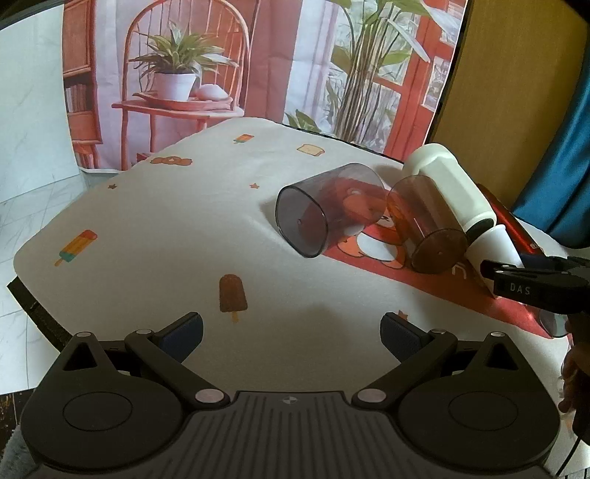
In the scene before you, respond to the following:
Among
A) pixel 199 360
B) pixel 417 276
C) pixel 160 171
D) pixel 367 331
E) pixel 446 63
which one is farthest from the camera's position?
pixel 446 63

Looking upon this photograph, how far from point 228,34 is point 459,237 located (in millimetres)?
695

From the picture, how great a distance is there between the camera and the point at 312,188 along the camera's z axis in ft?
0.743

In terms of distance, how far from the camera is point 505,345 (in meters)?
0.071

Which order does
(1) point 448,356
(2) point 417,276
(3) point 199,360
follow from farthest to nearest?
(2) point 417,276 → (3) point 199,360 → (1) point 448,356

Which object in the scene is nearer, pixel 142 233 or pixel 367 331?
pixel 367 331

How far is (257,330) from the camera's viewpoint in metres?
0.191

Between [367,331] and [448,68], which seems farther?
[448,68]

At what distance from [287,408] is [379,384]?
2.6cm

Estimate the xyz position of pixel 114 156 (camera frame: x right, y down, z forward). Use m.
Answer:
(-0.639, -0.341, 0.810)

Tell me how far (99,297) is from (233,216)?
0.511 ft

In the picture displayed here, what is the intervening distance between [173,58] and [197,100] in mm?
155

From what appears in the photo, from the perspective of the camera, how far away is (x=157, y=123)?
0.724m

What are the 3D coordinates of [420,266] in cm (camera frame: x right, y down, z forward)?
(13.2, 1.7, 25.8)

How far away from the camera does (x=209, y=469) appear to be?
0.120 ft

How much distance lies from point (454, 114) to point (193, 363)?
73.5 cm

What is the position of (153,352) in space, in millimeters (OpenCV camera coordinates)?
(-45, 34, 78)

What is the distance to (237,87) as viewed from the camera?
63.6 cm

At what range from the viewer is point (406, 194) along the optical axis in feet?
0.917

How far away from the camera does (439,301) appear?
0.239 m

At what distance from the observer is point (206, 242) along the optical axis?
0.245 m

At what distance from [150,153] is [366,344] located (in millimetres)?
891
